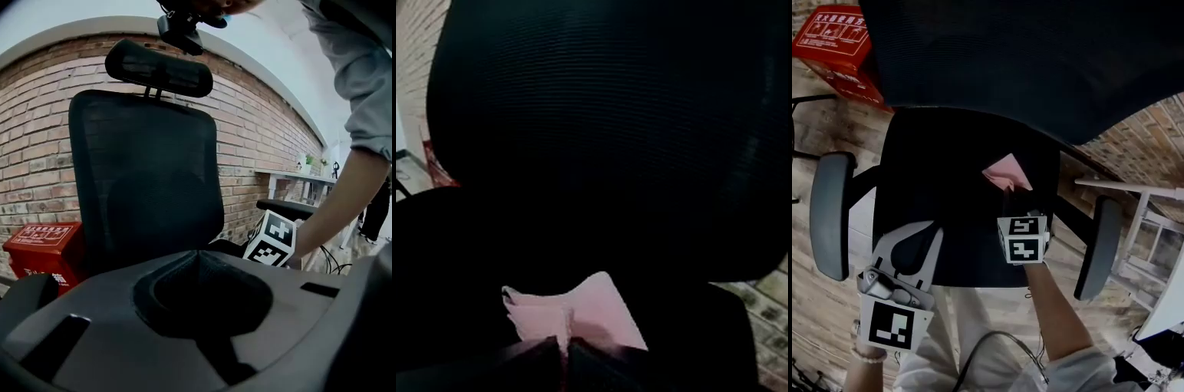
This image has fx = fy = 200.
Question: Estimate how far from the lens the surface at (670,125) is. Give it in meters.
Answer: roughly 0.17 m

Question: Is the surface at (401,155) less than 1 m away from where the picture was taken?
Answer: nope

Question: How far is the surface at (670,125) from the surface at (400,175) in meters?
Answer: roughly 2.08 m

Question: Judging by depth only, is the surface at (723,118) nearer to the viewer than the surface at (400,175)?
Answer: yep

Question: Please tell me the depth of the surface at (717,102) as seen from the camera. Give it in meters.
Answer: roughly 0.15 m

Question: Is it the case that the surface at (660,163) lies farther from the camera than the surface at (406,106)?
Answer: nope

